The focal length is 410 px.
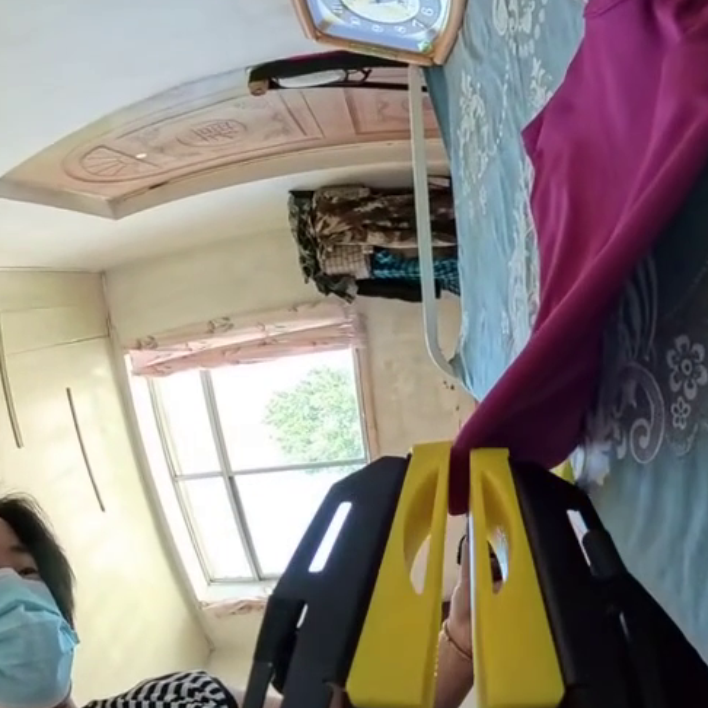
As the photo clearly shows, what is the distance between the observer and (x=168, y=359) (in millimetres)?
3442

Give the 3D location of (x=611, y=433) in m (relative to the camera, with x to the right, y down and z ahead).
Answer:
(0.200, 0.055, 0.274)

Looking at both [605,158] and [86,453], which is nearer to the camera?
[605,158]

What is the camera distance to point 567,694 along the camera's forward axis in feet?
0.140

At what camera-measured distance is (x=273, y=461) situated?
366.2 cm

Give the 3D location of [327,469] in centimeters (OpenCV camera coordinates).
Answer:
(-26.1, 102.1, 360.6)

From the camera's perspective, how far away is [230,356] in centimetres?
332.5

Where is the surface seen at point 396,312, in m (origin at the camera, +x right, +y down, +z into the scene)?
(0.318, -0.318, 3.138)

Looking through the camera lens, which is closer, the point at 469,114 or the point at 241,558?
the point at 469,114

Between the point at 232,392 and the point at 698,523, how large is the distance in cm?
365.7

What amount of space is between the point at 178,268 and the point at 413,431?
237.8cm

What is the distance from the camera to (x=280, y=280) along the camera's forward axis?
3.225m

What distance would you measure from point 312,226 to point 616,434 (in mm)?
2306

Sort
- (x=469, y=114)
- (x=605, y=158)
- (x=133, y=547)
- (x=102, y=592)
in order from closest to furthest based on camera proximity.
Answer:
(x=605, y=158), (x=469, y=114), (x=102, y=592), (x=133, y=547)

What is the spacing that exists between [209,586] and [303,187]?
3.942 meters

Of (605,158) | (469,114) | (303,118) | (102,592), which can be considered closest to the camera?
(605,158)

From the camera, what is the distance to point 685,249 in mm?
181

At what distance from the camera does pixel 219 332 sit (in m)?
3.312

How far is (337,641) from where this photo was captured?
59mm

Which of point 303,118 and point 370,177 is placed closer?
point 303,118

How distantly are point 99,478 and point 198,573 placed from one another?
5.215ft

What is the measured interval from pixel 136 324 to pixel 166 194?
1.623 metres

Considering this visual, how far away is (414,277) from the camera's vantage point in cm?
260.5
